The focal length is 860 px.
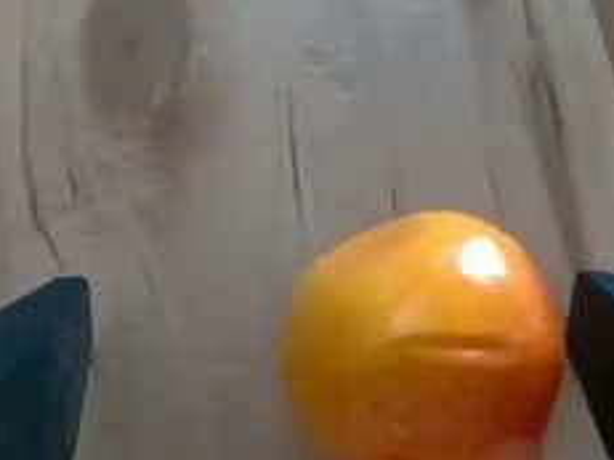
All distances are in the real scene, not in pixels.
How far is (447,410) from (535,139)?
4.6cm

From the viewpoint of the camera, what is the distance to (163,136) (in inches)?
4.80

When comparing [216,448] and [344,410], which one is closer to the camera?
[344,410]

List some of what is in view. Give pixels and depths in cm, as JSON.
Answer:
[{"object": "orange fruit", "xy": [429, 360], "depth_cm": 8.8}]

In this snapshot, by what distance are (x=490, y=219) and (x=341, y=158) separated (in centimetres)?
2.2

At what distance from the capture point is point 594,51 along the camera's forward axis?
12.0 cm

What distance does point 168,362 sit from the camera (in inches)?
4.58

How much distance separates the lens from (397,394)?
8.9 cm

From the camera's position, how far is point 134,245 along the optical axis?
0.392 ft

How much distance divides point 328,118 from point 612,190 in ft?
0.129

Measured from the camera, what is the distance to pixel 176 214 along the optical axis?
12.0 centimetres

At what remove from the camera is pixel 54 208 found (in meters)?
0.121

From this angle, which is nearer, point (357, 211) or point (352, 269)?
point (352, 269)

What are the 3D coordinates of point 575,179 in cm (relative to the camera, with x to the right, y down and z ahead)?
(3.6, -0.7, 11.7)

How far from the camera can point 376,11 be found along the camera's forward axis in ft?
0.404

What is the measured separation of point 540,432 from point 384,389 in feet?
0.059

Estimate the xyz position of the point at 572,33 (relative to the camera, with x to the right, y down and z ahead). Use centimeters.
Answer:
(3.7, -2.8, 12.1)
